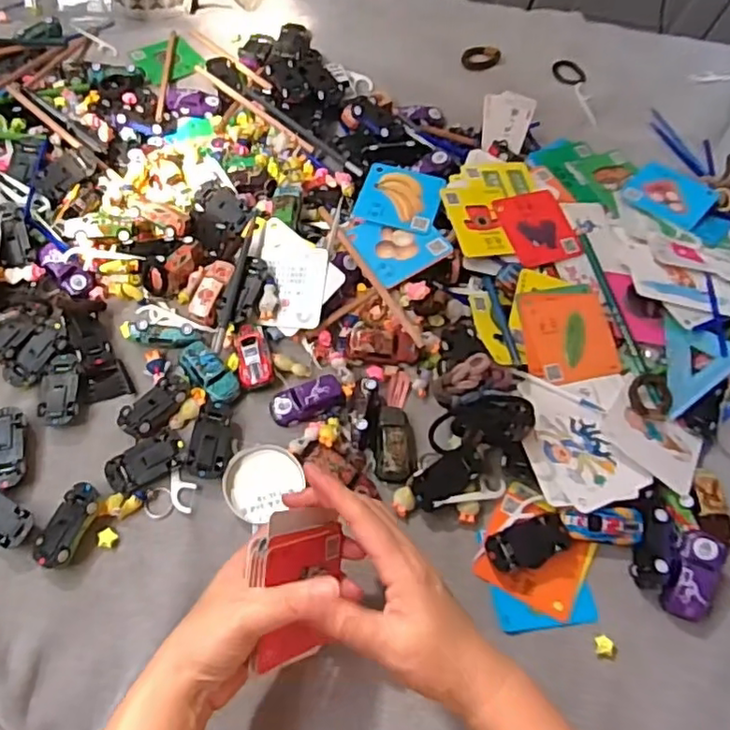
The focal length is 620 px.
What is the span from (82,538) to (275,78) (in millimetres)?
516

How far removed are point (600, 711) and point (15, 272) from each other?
0.576 metres

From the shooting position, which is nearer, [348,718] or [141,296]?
[348,718]

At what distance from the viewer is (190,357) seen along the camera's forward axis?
1.693 ft

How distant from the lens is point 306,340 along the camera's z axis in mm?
562

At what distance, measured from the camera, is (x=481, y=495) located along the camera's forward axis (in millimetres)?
521

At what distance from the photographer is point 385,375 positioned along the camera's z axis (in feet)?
1.844

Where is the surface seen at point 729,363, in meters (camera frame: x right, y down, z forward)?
(0.301, -0.002, 0.596)

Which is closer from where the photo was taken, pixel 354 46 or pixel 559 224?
pixel 559 224

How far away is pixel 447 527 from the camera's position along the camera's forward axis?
512 millimetres

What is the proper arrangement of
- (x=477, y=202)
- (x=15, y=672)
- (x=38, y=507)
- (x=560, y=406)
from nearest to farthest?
(x=15, y=672)
(x=38, y=507)
(x=560, y=406)
(x=477, y=202)

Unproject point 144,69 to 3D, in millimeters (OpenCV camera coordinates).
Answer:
(-262, -348, 691)

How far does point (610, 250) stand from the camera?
653 mm

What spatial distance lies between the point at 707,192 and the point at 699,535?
0.372 m

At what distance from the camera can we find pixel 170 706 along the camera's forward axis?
0.332m

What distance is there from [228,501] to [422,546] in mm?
156

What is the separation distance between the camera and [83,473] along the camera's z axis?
1.526 feet

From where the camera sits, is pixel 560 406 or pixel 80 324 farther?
pixel 560 406

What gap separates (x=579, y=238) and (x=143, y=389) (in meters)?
0.444

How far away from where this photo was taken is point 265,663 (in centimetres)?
36.2

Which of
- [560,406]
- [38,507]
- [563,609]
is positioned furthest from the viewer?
[560,406]

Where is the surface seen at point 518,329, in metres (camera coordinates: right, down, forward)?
(0.130, -0.032, 0.590)

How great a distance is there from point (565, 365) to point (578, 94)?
15.26 inches
